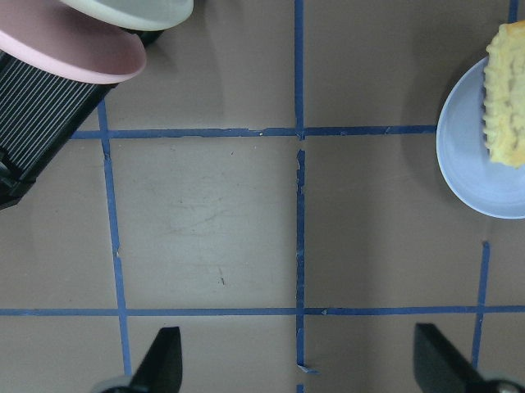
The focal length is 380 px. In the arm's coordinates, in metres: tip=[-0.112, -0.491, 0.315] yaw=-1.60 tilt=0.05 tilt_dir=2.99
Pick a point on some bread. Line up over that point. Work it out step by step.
Bread: at (504, 118)
Where the gripper would land: (277, 201)
Offset right in the picture ≈ 0.242 m
Offset up in the picture ≈ 0.095 m
Picture right, in the arm's axes = (cos(yaw), sin(yaw)) = (cos(-1.60), sin(-1.60)) = (-0.029, -1.000)
Picture up, in the arm's axes = (-sin(yaw), cos(yaw)) = (1.000, -0.029)
Move = offset right × picture right + offset up × picture up = 0.242 × (-0.029, -1.000) + 0.095 × (1.000, -0.029) = (0.088, -0.245) m
Target = tip + move = (-0.112, -0.491) + (0.088, -0.245) = (-0.024, -0.736) m
Distance to move = √(0.088² + (-0.245)²) = 0.260 m
Already lined up (within 0.02 m)? 0.260 ≥ 0.02, so no
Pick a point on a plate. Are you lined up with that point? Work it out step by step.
Plate: at (490, 187)
Where the gripper would land: (277, 201)
Offset right in the picture ≈ 0.262 m
Offset up in the picture ≈ 0.013 m
Picture right, in the arm's axes = (cos(yaw), sin(yaw)) = (cos(-1.60), sin(-1.60)) = (-0.029, -1.000)
Picture up, in the arm's axes = (-sin(yaw), cos(yaw)) = (1.000, -0.029)
Move = offset right × picture right + offset up × picture up = 0.262 × (-0.029, -1.000) + 0.013 × (1.000, -0.029) = (0.005, -0.262) m
Target = tip + move = (-0.112, -0.491) + (0.005, -0.262) = (-0.107, -0.753) m
Distance to move = √(0.005² + (-0.262)²) = 0.262 m
Lined up (within 0.02 m)? 0.262 ≥ 0.02, so no
